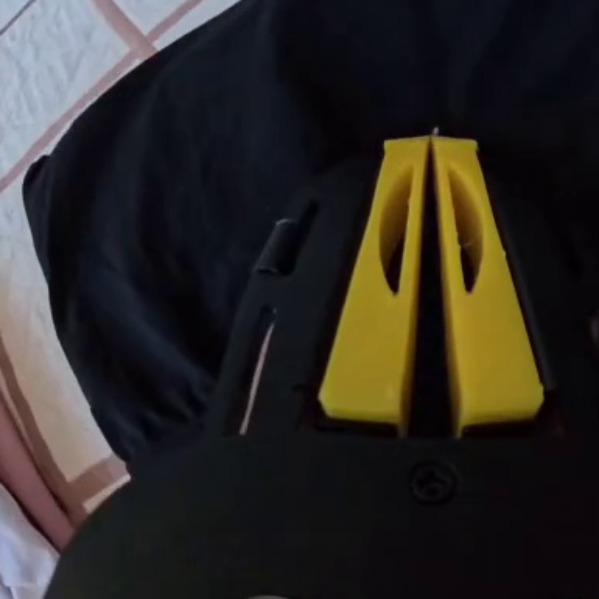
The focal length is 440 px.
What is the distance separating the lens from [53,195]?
188mm

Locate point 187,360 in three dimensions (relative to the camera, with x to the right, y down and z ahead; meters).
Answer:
(-0.040, 0.023, 0.160)

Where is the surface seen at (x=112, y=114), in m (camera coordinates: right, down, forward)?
(-0.089, -0.076, 0.182)

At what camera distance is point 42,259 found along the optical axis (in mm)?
190

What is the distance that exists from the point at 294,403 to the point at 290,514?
0.063 feet

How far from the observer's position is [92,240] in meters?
0.184

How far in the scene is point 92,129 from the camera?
18.5 centimetres

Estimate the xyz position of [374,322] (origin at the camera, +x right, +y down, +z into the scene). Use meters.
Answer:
(0.013, 0.004, 0.080)

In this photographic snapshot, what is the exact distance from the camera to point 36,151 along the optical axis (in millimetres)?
264

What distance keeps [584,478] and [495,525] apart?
13mm

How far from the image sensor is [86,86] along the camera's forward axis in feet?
0.846

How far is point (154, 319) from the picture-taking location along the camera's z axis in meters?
0.167

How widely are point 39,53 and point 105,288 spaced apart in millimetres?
248

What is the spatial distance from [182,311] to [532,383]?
0.422 ft

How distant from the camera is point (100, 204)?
0.603ft

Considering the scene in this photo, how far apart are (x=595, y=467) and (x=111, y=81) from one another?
29.9 centimetres

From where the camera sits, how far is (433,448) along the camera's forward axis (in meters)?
0.058
